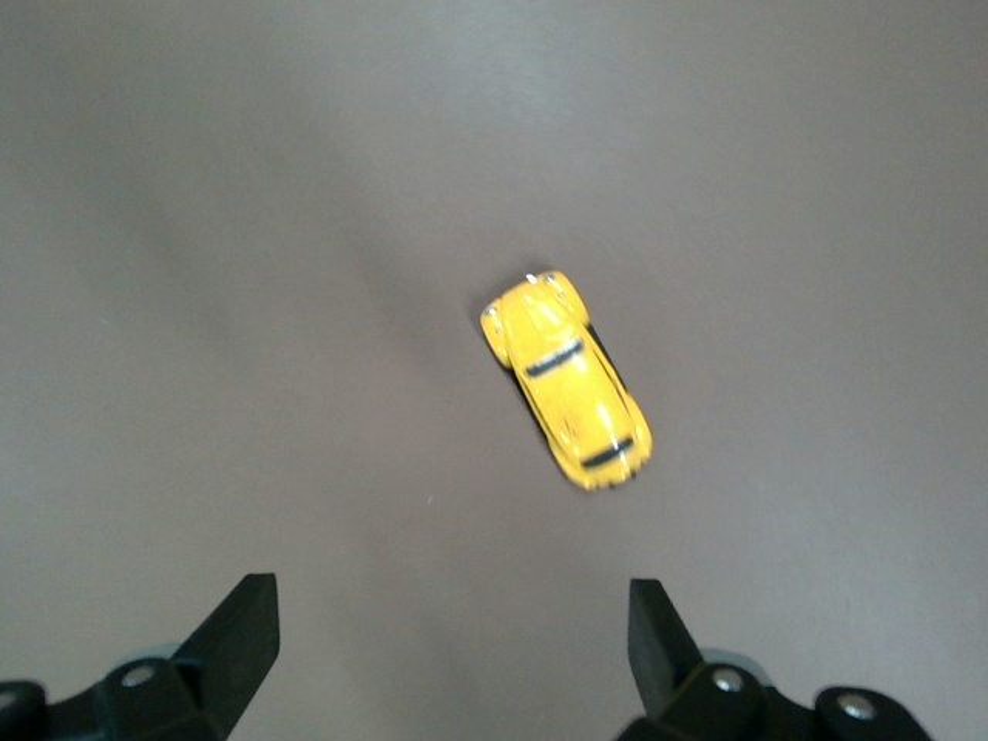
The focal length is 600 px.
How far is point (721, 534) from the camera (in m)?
0.296
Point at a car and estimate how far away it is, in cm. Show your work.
Location: (564, 380)
Edges: (514, 285), (626, 479)
Apparent size = sqrt((626 - 514)^2 + (479 - 285)^2) = 224 px
Actual size: about 10.4 cm
Distance from the camera = focal length * actual size / apparent size = 600 * 10.4 / 224 = 27.9 cm
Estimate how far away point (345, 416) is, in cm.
30.1
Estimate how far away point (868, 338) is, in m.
0.282
